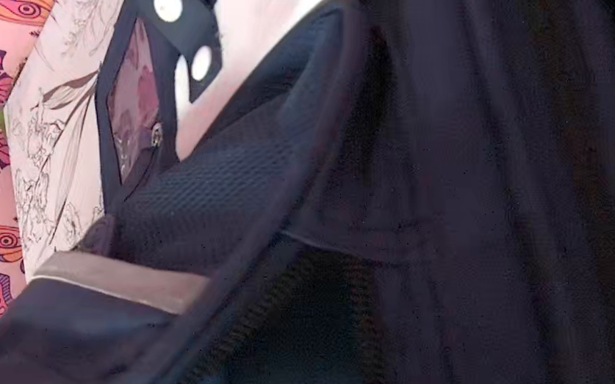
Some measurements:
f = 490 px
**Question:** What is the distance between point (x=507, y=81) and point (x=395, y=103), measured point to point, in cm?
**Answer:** 2.2 cm.

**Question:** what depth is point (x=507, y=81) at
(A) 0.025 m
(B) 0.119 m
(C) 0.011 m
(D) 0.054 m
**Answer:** B

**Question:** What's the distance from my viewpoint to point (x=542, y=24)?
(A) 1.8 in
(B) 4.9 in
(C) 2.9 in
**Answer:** B

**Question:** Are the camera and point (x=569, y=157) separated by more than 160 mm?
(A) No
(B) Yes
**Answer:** A

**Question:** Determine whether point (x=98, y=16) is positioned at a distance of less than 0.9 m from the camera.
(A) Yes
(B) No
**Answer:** A

